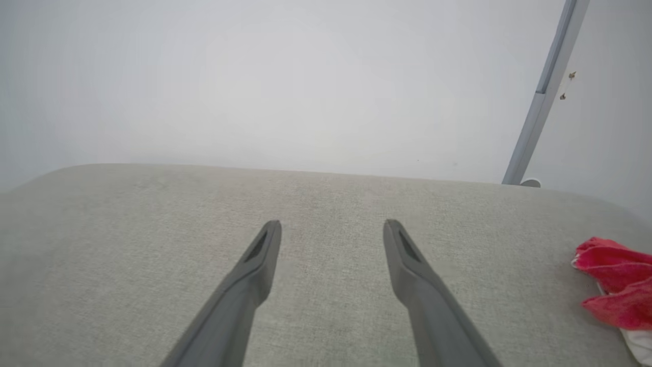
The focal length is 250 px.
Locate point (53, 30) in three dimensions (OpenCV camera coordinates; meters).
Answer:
(-0.589, -0.331, 0.500)

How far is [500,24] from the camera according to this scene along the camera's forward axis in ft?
1.254

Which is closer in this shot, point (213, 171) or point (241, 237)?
point (241, 237)

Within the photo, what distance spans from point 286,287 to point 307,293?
0.020 metres

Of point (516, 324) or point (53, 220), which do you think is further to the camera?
point (53, 220)

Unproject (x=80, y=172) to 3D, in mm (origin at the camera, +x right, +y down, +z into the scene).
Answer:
(-517, -24, 508)

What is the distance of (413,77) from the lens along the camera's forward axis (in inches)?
17.68

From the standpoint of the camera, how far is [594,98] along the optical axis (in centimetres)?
41.5

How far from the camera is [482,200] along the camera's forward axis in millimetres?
309

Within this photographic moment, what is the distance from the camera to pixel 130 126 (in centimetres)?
61.4

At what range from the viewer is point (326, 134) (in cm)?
54.1

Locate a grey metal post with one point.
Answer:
(545, 92)

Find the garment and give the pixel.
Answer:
(614, 285)

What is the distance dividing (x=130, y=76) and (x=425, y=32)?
612 millimetres

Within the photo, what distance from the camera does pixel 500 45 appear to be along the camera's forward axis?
0.397m

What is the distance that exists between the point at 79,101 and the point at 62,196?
13.15 inches

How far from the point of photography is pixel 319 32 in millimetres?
435

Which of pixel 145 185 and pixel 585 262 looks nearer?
pixel 585 262

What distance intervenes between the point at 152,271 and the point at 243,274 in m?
0.230
